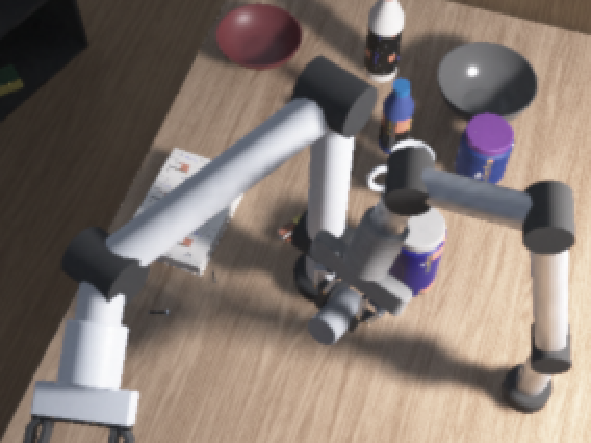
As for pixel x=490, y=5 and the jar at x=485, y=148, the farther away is pixel x=490, y=5.
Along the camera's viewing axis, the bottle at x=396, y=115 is 1.52 metres out.
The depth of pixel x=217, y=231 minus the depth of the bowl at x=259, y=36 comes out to -0.28 metres.
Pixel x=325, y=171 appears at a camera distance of 1.18 metres.
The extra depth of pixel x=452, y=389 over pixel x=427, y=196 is 0.35 metres.
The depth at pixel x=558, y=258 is 0.99 metres.
